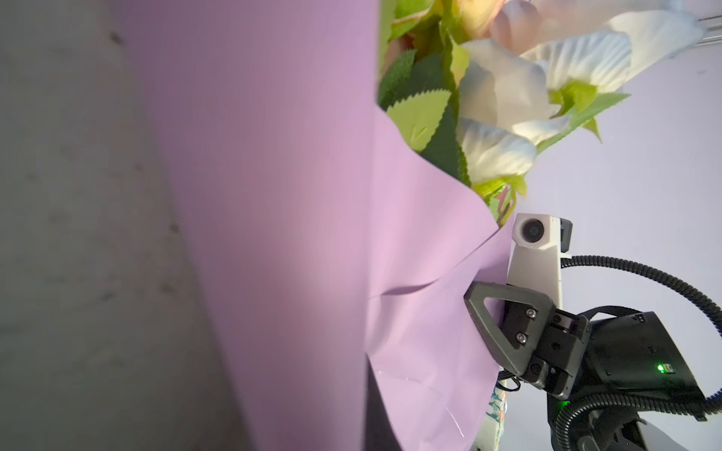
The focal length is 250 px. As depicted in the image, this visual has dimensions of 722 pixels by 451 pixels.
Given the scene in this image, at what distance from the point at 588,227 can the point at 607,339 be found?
1.373 ft

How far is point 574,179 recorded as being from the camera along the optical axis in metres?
0.548

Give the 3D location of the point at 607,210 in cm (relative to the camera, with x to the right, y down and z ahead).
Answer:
(52.3, -2.2, 52.3)

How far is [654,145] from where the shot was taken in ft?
1.582

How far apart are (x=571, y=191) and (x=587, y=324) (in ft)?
1.546

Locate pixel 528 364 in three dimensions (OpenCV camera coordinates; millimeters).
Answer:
(141, 108, 205)

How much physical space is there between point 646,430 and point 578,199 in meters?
0.437

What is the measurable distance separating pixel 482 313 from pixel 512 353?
0.151ft

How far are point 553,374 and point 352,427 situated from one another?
0.220m

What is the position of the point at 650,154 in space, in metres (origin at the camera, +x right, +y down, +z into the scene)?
(0.567, -0.121, 0.486)

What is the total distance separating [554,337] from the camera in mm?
207

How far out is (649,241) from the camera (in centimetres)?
49.9

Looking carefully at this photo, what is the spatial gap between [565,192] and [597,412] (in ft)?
1.500

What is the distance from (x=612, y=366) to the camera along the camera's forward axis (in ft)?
0.747

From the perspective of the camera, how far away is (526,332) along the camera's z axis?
8.11 inches

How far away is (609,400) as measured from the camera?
0.231 metres

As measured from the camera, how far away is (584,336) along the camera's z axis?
0.201m

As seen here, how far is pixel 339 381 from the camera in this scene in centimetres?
7.7
